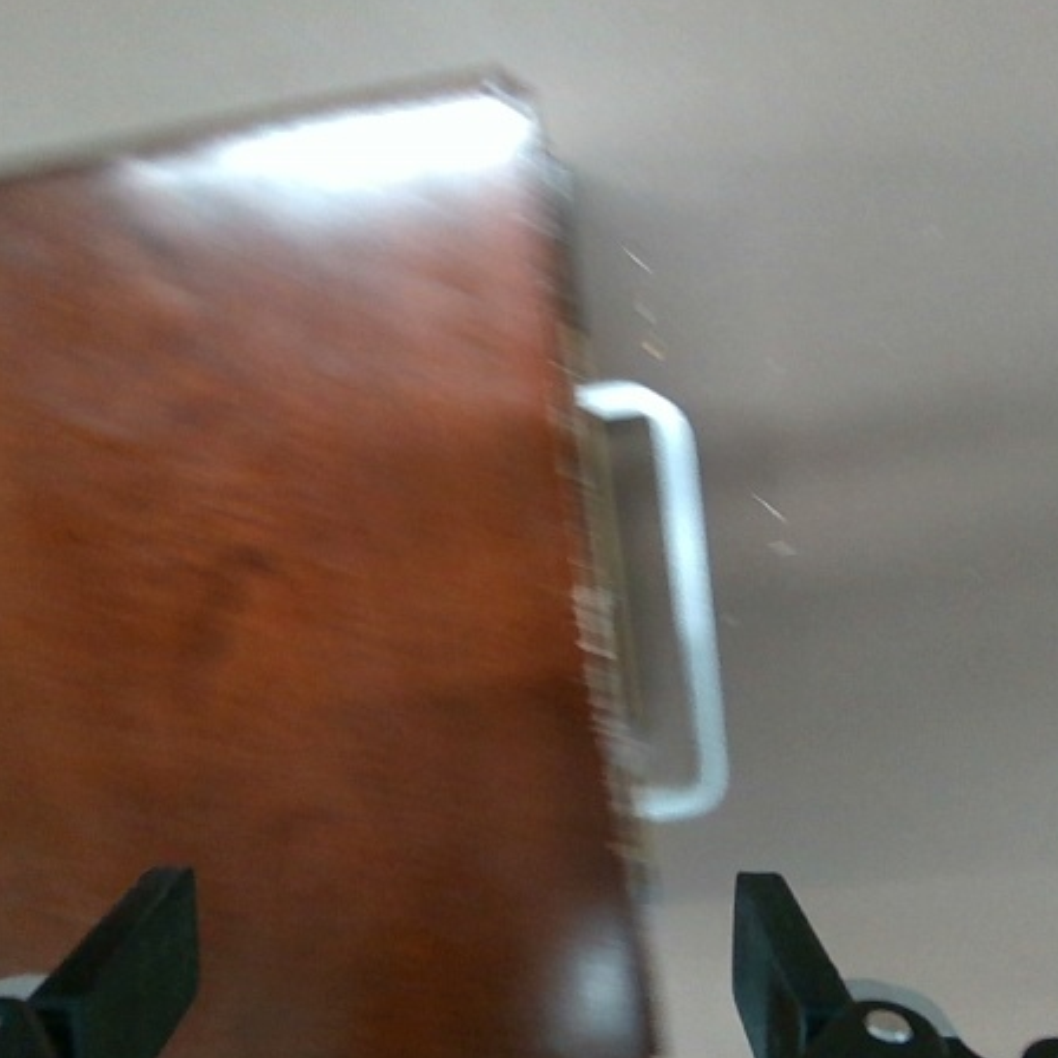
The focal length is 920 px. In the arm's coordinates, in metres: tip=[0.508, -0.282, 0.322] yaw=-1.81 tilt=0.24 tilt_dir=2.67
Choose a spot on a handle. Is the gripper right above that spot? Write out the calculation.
Handle: pixel (693, 631)
Going straight down, the gripper lands at: (512, 626)
Error right in the image ≈ 0.082 m
Error up in the image ≈ -0.092 m
Image right, in the arm's axes = (cos(yaw), sin(yaw)) = (cos(-1.81), sin(-1.81)) = (-0.237, -0.972)
Image up, in the arm's axes = (-sin(yaw), cos(yaw)) = (0.972, -0.237)
Move = error right * image right + error up * image up = 0.082 * (-0.237, -0.972) + (-0.092) * (0.972, -0.237) = (-0.109, -0.058) m
Target = tip + move = (0.508, -0.282) + (-0.109, -0.058) = (0.399, -0.340) m
Length of the move = sqrt((-0.109)^2 + (-0.058)^2) = 0.123 m
Lined up (within 0.02 m)? 0.123 >= 0.02, so no
